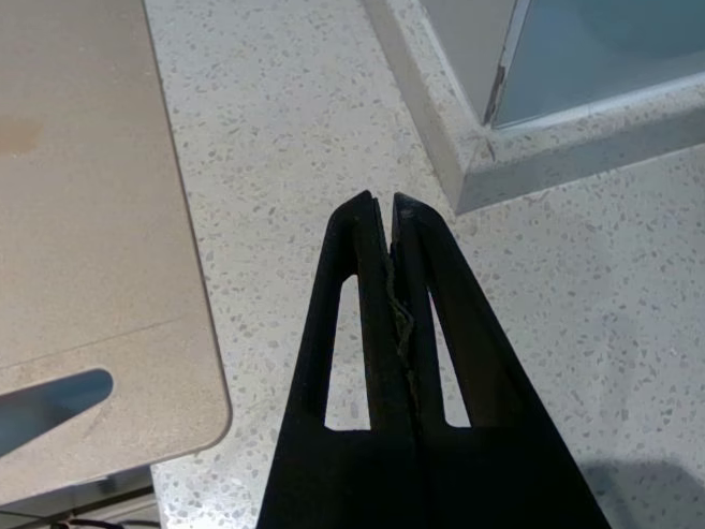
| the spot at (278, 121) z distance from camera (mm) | 399 |
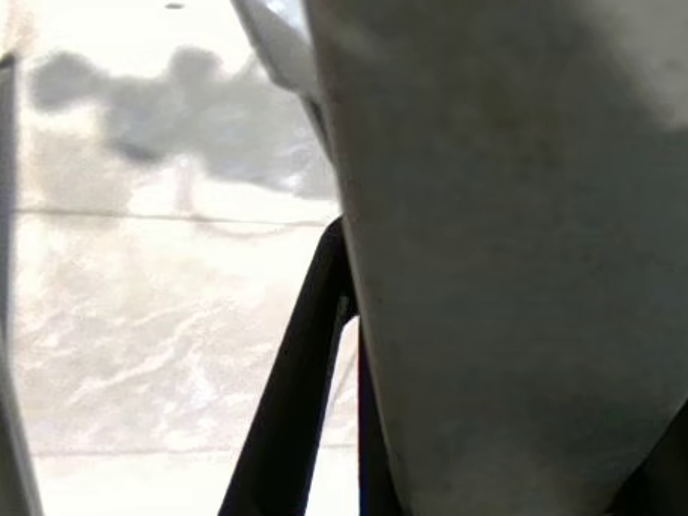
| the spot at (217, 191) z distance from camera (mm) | 1248 |
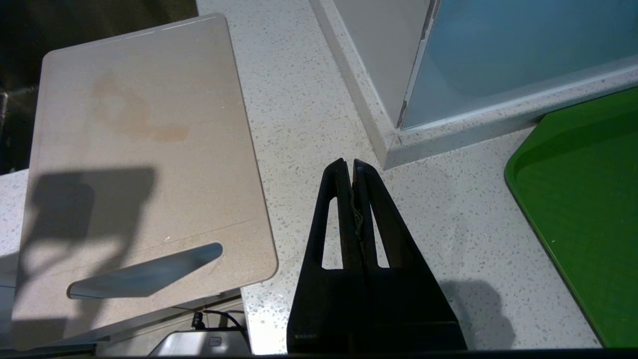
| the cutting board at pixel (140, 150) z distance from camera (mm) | 397 |
